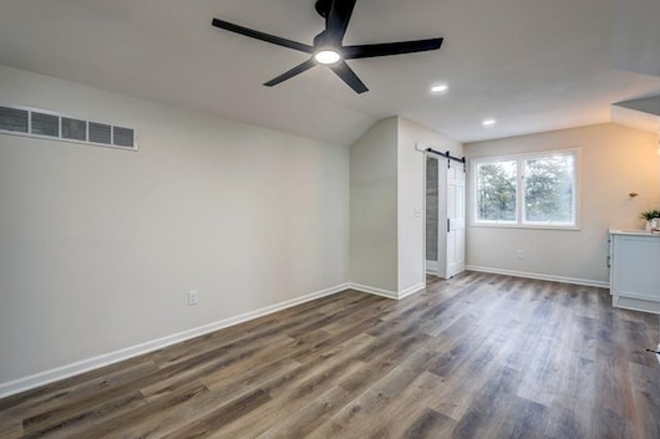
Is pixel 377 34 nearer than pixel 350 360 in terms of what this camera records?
Yes

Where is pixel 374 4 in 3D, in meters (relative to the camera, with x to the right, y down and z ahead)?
(0.28, -1.38, 1.85)

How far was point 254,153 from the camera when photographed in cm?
365

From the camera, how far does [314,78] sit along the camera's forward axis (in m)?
2.92

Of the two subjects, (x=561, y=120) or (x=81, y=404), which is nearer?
(x=81, y=404)

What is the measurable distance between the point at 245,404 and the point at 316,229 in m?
2.63

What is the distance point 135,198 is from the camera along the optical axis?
2718 millimetres

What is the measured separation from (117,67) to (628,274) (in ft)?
20.2

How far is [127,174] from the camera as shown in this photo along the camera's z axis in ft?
8.73

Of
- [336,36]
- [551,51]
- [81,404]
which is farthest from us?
[551,51]

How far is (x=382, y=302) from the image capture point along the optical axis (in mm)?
4233

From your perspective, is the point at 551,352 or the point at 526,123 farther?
the point at 526,123

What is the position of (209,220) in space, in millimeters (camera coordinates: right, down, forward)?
(-1332, 5, 3258)

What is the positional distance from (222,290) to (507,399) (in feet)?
9.05

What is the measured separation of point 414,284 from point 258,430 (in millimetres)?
3329

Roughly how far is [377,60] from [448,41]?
577mm

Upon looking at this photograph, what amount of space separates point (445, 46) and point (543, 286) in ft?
14.7

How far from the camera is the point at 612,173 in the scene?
4.84 meters

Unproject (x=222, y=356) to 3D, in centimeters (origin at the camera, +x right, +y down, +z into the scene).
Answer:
(-99, 124, 275)

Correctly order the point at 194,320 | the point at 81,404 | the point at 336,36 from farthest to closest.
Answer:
the point at 194,320 > the point at 81,404 > the point at 336,36

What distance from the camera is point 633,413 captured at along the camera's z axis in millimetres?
2084

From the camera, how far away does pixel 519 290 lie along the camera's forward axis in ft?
15.9

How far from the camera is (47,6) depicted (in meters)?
1.73
